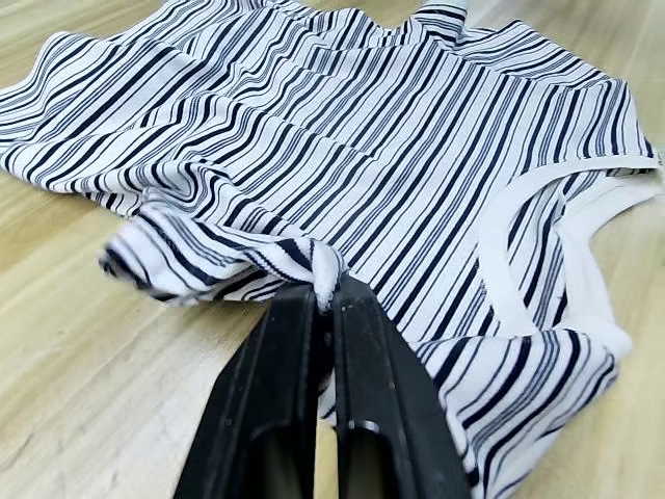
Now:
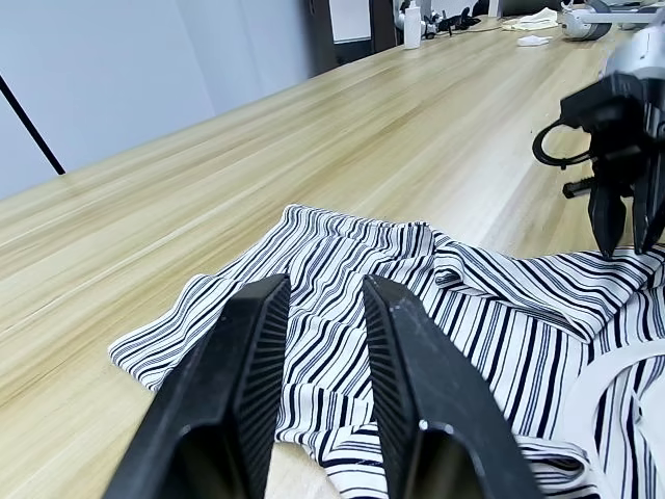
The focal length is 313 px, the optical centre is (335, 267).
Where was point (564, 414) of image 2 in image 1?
[485, 214]
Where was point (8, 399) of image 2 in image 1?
out of view
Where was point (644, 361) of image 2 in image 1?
[577, 174]
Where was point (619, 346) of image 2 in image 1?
[557, 159]
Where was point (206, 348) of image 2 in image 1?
on the gripper
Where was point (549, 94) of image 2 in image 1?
out of view
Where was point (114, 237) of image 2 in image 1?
out of view
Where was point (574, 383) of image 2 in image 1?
[502, 188]
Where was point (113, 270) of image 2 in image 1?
out of view
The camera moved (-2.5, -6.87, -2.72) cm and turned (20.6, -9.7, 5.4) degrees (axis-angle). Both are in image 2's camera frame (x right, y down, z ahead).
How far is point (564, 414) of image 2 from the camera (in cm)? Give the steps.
Same point in image 1: (485, 214)
Lens distortion: small
Without the rotation = (485, 214) rotated by (-20.6, 9.7, -5.4) degrees = (555, 310)
Parallax in y = 310 - 414 = -104 px
Pixels from centre = 310 - 267 = 43 px
Depth = (focal length * move down - pixels from centre * move ahead) / parallax = (313 * (-6.87) - 43 * (-2.72)) / (-104) = (-2150.31 - (-116.96)) / (-104) = -2033.35 / (-104) = 19.6 cm
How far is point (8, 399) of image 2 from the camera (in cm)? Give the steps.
Same point in image 1: out of view, so can't triangulate
Depth by eye ~ 26.4 cm
